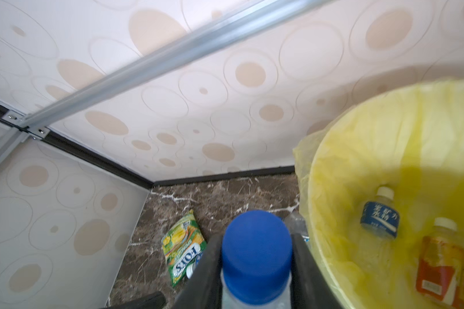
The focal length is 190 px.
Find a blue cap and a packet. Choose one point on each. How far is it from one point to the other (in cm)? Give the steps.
Blue cap: at (256, 249), depth ≈ 7.5 cm
Packet: at (183, 242), depth ≈ 57.5 cm
Difference across the image ≈ 33.9 cm
Depth difference = 57.5 - 7.5 = 50.0 cm
Straight-line distance = √(difference across the image² + depth difference²) = √(33.9² + 50.0²) = 60.4 cm
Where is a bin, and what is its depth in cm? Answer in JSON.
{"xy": [439, 139], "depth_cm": 28.4}
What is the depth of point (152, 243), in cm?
65.6
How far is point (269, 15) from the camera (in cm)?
25.0
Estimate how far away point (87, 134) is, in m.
0.593
